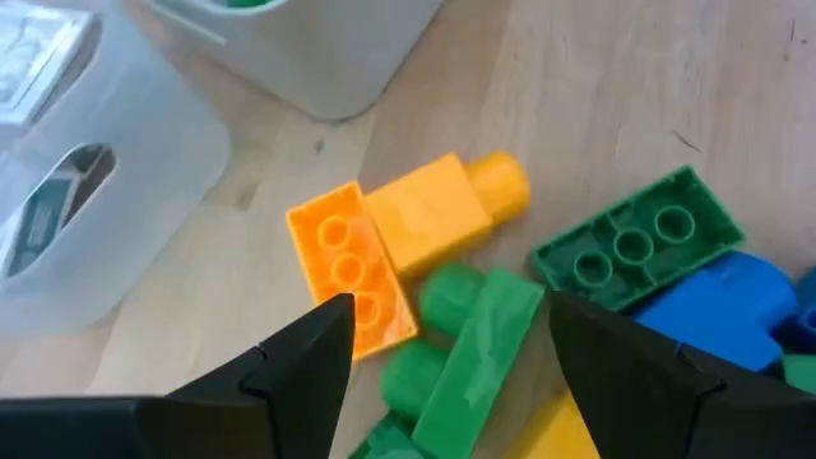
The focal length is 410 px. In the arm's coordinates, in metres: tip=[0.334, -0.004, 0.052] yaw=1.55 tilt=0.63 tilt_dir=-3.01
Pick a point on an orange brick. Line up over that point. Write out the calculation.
Orange brick: pixel (353, 277)
Going straight down, the gripper lands at: (452, 316)
Error right in the picture ≈ -0.037 m
Error up in the picture ≈ 0.015 m
Picture right, in the arm's axes = (cos(yaw), sin(yaw)) = (cos(1.55), sin(1.55)) = (0.021, 1.000)
Picture up, in the arm's axes = (-sin(yaw), cos(yaw)) = (-1.000, 0.021)
Move = error right * picture right + error up * picture up = -0.037 * (0.021, 1.000) + 0.015 * (-1.000, 0.021) = (-0.016, -0.037) m
New position = tip + move = (0.334, -0.004) + (-0.016, -0.037) = (0.318, -0.041) m
Length of the move = sqrt((-0.016)^2 + (-0.037)^2) = 0.040 m
Lined up already (within 0.02 m)? 0.040 >= 0.02, so no
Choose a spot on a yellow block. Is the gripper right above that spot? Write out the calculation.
Yellow block: pixel (446, 209)
Going straight down, the gripper lands at: (452, 316)
Error right in the picture ≈ -0.001 m
Error up in the picture ≈ 0.037 m
Picture right, in the arm's axes = (cos(yaw), sin(yaw)) = (cos(1.55), sin(1.55)) = (0.021, 1.000)
Picture up, in the arm's axes = (-sin(yaw), cos(yaw)) = (-1.000, 0.021)
Move = error right * picture right + error up * picture up = -0.001 * (0.021, 1.000) + 0.037 * (-1.000, 0.021) = (-0.037, 0.000) m
New position = tip + move = (0.334, -0.004) + (-0.037, 0.000) = (0.297, -0.004) m
Length of the move = sqrt((-0.037)^2 + 0.000^2) = 0.037 m
Lined up (within 0.02 m)? 0.037 >= 0.02, so no
